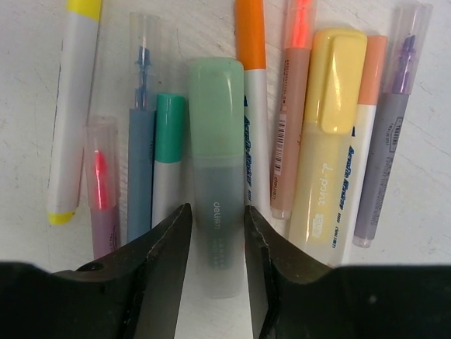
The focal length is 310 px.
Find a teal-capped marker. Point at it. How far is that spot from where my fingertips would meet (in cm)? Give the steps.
Where the fingertips would meet: at (217, 213), depth: about 14.9 cm
Teal-capped marker: at (170, 120), depth: about 13.3 cm
Ahead = object depth - fingertip depth = 13.3 - 14.9 = -1.6 cm
Right of the fingertips: about -2.0 cm
Down from the fingertips: about -4.2 cm
Total distance = sqrt(ahead^2 + right^2 + down^2) = sqrt((-1.6)^2 + (-2.0)^2 + (-4.2)^2) = 4.9 cm
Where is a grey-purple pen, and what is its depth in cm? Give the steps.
Pixel: (414, 15)
Edges: (356, 245), (417, 3)
Span in the image = sqrt((417 - 356)^2 + (245 - 3)^2) = 250 px
Physical span: about 12.2 cm
Distance = focal length * physical span / span in the image = 310 * 12.2 / 250 = 15.1 cm
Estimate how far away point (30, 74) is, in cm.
13.0
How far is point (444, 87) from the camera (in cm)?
15.2
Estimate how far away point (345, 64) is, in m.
0.128
